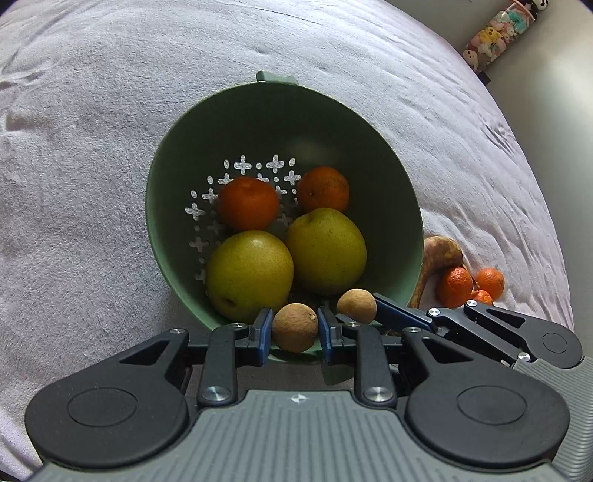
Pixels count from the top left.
The z-distance from the camera to the green colander bowl at pixel (x=386, y=178) is 8.6 in.
The small brown longan at pixel (x=295, y=327) appears at a camera distance of 5.1 in.
Of the spot at pixel (x=533, y=283) and the grey bedspread at pixel (x=92, y=148), the camera is farther from the spot at pixel (x=533, y=283).
The z-distance from the camera to the spot at pixel (x=470, y=157) is 17.5 in.
Looking through the camera, the spot at pixel (x=385, y=144) is about 8.2 in away.
The camera is separated from the spot at pixel (x=87, y=141) by 7.4 in.
Depth comparison of the spot at pixel (x=166, y=357) and the spot at pixel (x=72, y=291): the farther is the spot at pixel (x=72, y=291).
Measured from the camera, the spot at pixel (x=409, y=81) is 18.8 in away.
